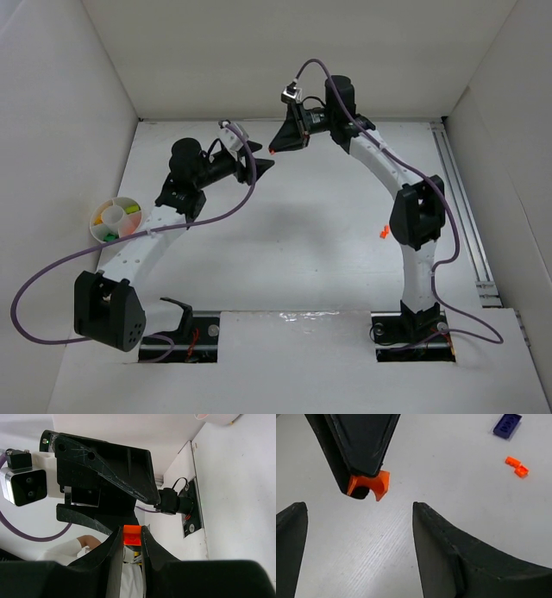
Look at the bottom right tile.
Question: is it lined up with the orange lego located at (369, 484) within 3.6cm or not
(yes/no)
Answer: yes

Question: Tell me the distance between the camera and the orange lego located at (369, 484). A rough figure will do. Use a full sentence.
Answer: The orange lego located at (369, 484) is at a depth of 14cm.

